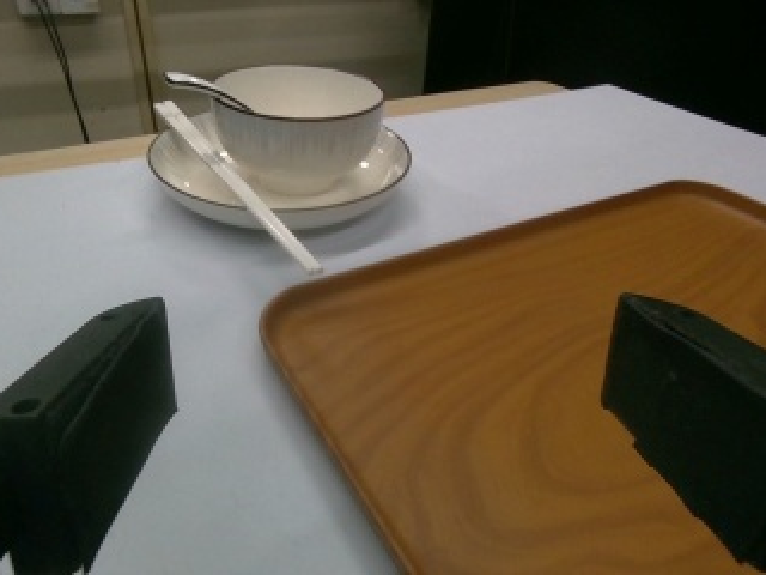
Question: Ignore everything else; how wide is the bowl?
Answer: roughly 101 mm

